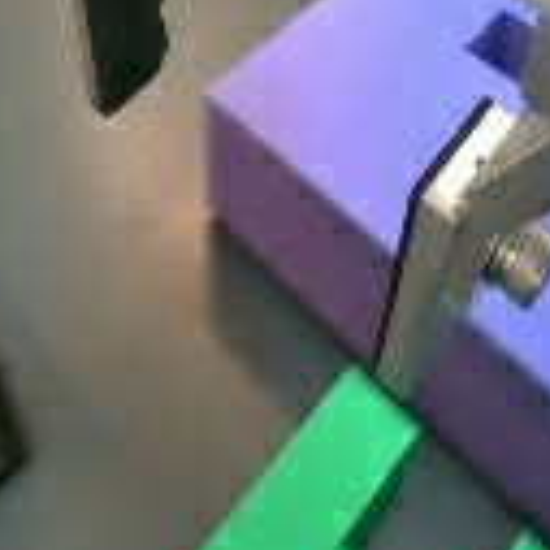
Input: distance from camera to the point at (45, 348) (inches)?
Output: It's about 10.9 in away.
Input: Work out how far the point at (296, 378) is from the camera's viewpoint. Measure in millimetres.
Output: Estimated at 278 mm.
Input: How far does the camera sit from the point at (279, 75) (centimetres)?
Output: Its depth is about 28.9 cm.
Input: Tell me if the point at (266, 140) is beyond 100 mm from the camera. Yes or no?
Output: Yes.
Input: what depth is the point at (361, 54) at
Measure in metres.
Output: 0.300 m.
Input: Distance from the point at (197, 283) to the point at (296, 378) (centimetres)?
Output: It comes to 5.7 cm.
